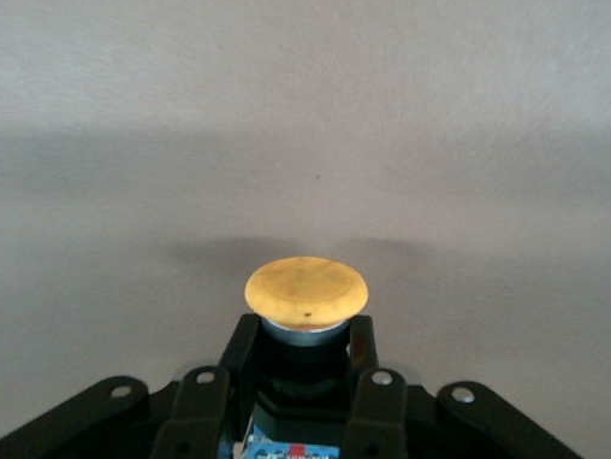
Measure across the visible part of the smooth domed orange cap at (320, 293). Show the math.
Physical span ≈ 4.0 cm
Edges: (244, 293), (367, 293)
Span in the image = 367 − 244 = 123 px
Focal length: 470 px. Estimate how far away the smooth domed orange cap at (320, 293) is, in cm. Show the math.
Depth = focal length × physical span / span in the image = 470 × 4.0 / 123 = 15.3 cm
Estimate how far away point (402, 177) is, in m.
0.209
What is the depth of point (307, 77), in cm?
20.4
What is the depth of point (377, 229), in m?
0.213
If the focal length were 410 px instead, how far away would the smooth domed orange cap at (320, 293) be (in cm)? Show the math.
Depth = focal length × physical span / span in the image = 410 × 4.0 / 123 = 13.3 cm
